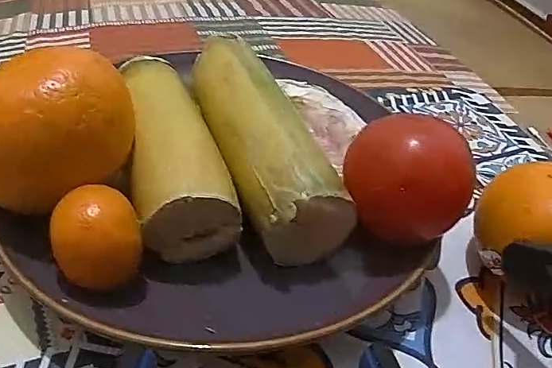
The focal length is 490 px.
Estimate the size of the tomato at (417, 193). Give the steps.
Real span ≈ 4.7 cm
Edge pixels: (386, 115), (436, 239)
Span in the image = √((436 - 386)² + (239 - 115)²) = 134 px
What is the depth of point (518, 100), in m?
0.807
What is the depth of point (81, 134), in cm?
15.0
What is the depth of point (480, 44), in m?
0.984
